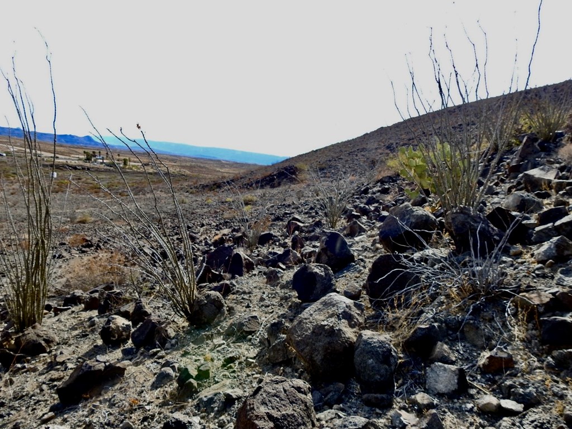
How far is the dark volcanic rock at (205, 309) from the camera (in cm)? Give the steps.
Edges: (192, 310), (226, 310)
Physical span ≈ 23.2 cm
Span in the image = 226 − 192 = 34 px
Focal length ≈ 390 px
Depth = focal length × physical span ÷ span in the image = 390 × 23.2 ÷ 34 = 266.1 cm
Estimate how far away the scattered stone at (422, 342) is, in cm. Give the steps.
Edges: (436, 324), (410, 355)
Physical span ≈ 18.6 cm
Span in the image = √((436 − 410)² + (355 − 324)²) = 40 px
Depth = focal length × physical span ÷ span in the image = 390 × 18.6 ÷ 40 = 181.4 cm
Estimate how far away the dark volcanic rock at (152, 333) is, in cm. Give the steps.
Edges: (130, 337), (170, 337)
Physical span ≈ 26.0 cm
Span in the image = 170 − 130 = 40 px
Depth = focal length × physical span ÷ span in the image = 390 × 26.0 ÷ 40 = 253.5 cm
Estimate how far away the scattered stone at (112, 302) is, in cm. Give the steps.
Edges: (97, 310), (123, 292)
Physical span ≈ 28.3 cm
Span in the image = √((123 − 97)² + (310 − 292)²) = 32 px
Depth = focal length × physical span ÷ span in the image = 390 × 28.3 ÷ 32 = 344.9 cm
